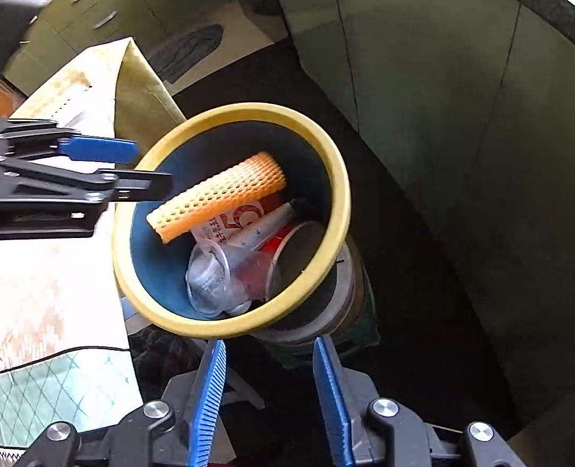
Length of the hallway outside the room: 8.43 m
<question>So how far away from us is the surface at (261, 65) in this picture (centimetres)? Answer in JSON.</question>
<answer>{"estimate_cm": 128.2}</answer>
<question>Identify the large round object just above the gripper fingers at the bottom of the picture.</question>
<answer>It is a round bin with a yellow rim and a dark blue inside.</answer>
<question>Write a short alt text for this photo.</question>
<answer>A robot gripper is near a round bin with a yellow rim that holds an orange textured object and clear plastic cups.</answer>
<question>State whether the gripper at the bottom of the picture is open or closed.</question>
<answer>It is open.</answer>
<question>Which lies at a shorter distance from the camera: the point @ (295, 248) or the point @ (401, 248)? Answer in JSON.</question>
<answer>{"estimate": "point @ (295, 248)"}</answer>
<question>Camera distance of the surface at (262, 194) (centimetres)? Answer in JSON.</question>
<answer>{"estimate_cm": 32.6}</answer>
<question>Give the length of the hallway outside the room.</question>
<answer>The hallway outside the room is 8.43 m long.</answer>
